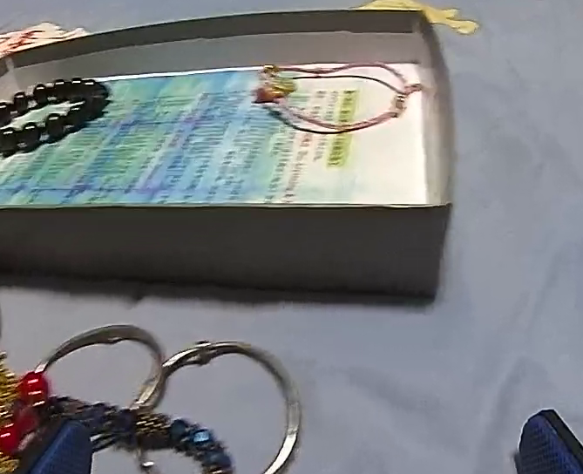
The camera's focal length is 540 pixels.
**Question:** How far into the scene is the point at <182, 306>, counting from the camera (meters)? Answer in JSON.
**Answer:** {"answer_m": 0.170}

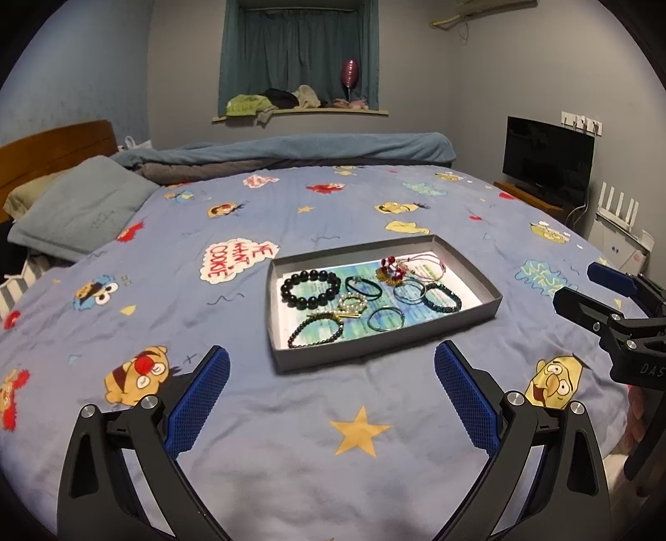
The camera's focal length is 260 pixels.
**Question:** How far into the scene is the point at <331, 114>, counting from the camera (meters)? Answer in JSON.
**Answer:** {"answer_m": 2.009}

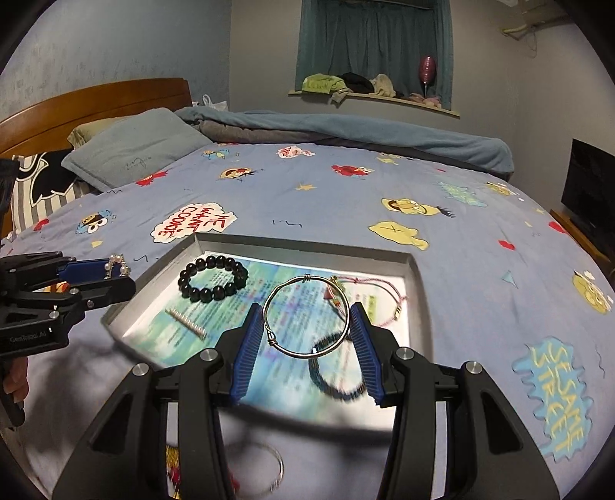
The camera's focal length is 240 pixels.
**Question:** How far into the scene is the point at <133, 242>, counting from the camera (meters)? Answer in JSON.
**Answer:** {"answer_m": 0.345}

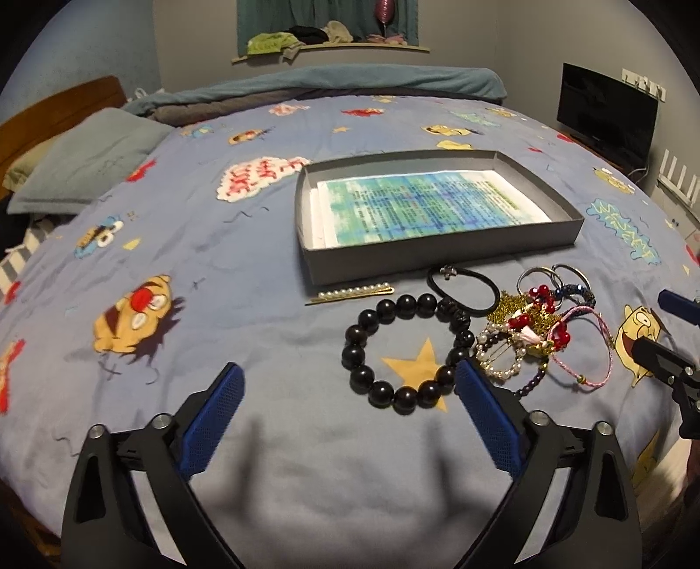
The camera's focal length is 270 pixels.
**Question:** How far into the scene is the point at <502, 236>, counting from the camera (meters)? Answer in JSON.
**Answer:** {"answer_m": 0.200}

